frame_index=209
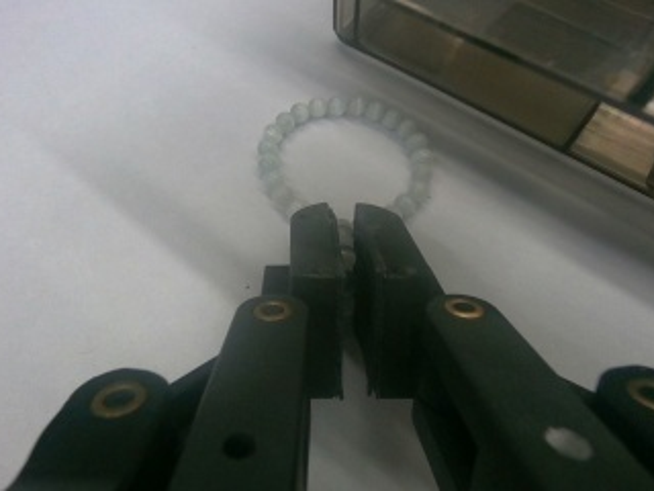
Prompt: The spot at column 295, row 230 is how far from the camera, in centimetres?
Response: 9.3 centimeters.

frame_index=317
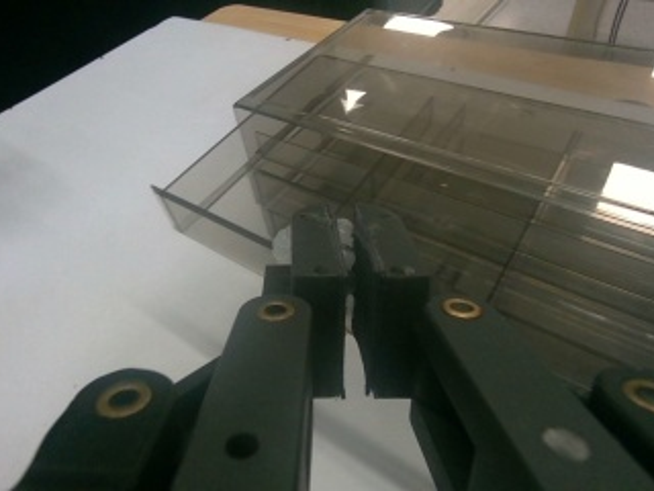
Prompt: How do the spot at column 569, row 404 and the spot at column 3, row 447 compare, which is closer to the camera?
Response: The spot at column 569, row 404.

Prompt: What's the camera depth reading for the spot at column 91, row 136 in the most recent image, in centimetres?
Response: 42.0 centimeters.

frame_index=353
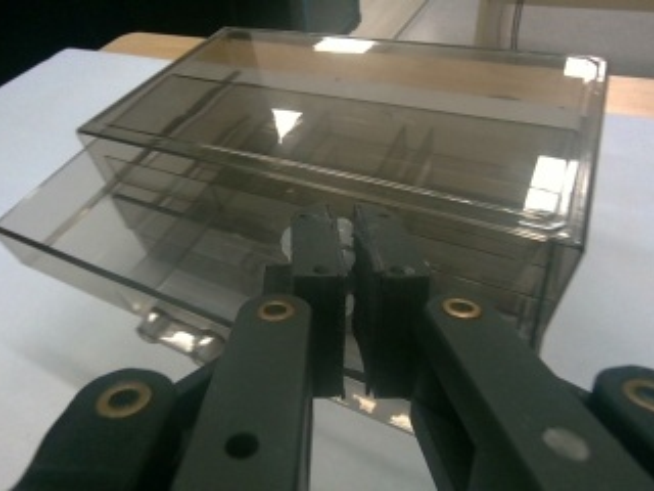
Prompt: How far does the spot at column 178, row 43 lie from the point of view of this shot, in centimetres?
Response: 58.9 centimeters.

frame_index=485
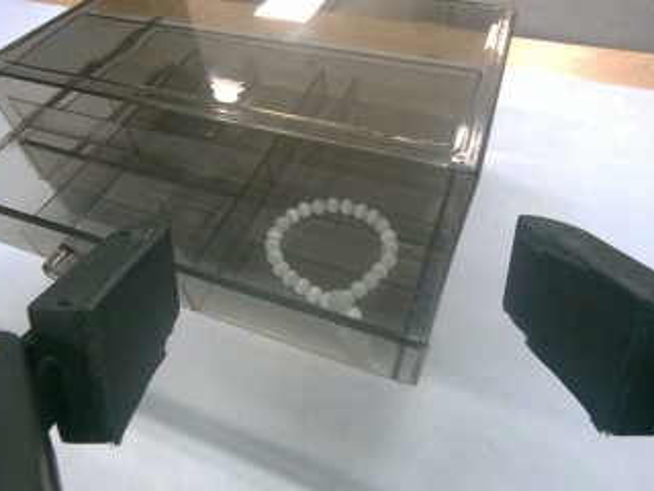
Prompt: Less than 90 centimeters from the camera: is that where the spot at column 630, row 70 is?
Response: Yes.

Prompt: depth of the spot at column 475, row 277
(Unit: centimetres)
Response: 24.8 centimeters.

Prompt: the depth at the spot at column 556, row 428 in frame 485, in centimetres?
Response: 19.8 centimeters.

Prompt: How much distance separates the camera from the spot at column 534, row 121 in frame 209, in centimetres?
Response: 12.4 centimeters.

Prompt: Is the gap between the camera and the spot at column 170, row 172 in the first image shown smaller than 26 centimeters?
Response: Yes.

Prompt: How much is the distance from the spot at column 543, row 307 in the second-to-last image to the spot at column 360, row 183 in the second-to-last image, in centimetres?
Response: 7.7 centimeters.

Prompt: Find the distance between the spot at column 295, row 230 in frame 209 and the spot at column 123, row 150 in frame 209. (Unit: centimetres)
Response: 7.0 centimeters.

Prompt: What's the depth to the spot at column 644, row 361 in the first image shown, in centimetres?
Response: 10.4 centimeters.

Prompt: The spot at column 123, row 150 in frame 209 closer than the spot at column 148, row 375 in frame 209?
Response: No.

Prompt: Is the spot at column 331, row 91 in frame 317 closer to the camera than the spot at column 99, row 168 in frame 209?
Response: No.

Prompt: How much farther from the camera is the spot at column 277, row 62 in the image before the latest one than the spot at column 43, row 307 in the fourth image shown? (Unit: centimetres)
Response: 19.9 centimeters.

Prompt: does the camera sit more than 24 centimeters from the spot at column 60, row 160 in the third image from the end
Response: Yes.

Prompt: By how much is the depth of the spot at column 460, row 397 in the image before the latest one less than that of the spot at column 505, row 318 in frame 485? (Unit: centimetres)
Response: 17.1 centimeters.

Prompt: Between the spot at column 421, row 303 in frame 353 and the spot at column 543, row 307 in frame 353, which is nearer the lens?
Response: The spot at column 421, row 303 in frame 353.

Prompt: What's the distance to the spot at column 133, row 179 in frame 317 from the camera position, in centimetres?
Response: 36.6 centimeters.

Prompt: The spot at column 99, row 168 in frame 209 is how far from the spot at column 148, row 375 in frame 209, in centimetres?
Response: 8.8 centimeters.

